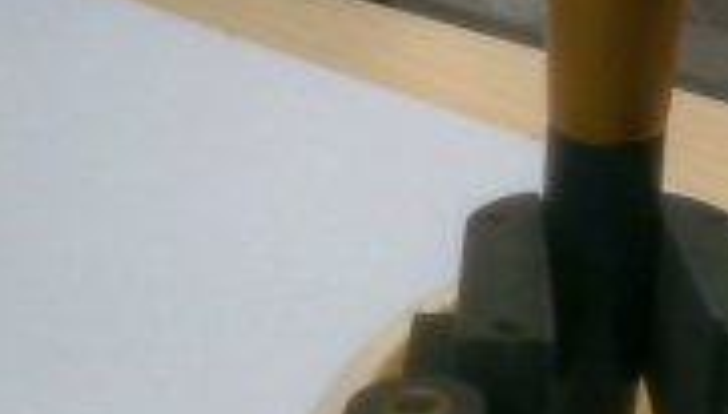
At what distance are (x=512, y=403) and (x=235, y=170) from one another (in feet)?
1.020

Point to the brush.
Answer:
(605, 130)

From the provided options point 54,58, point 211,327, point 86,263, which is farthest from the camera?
point 54,58

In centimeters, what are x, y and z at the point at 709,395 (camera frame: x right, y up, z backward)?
(3.0, -1.6, -7.1)

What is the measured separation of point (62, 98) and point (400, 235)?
209mm

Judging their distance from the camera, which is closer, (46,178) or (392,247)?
(392,247)

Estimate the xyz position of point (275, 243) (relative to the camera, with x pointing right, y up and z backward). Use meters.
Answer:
(-0.031, -0.013, -0.334)

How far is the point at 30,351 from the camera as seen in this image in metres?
0.308

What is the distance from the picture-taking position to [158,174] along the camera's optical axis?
0.383 m

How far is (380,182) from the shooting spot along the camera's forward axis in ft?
1.159

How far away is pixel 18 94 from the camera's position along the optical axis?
45.8 centimetres

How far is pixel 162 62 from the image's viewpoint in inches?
18.38

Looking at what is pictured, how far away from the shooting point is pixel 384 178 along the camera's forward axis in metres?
0.356

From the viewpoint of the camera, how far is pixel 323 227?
0.337m

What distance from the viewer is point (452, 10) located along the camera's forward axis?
6.627 ft

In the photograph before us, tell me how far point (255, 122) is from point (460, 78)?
0.368 ft

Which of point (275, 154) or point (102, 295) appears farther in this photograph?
point (275, 154)

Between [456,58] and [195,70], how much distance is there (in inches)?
5.29
